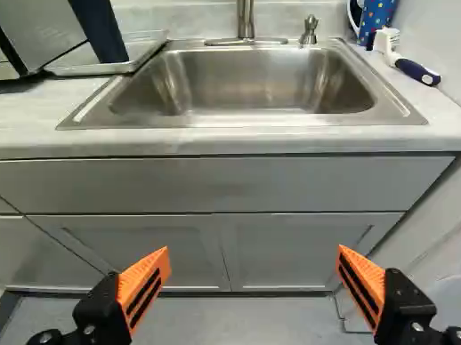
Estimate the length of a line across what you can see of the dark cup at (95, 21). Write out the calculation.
True span ≈ 6.8 cm
Opposite edges: (82, 26), (114, 16)
Span in pixels = √((114 - 82)² + (26 - 16)²) = 34 px
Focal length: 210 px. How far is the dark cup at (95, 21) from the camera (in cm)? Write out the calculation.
Depth = focal length × true span / span in pixels = 210 × 6.8 / 34 = 42.0 cm
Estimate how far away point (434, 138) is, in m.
0.321
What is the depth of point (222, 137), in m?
0.327
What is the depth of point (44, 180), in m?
0.393
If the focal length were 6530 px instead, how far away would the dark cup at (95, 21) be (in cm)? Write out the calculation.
Depth = focal length × true span / span in pixels = 6530 × 6.8 / 34 = 1306.0 cm
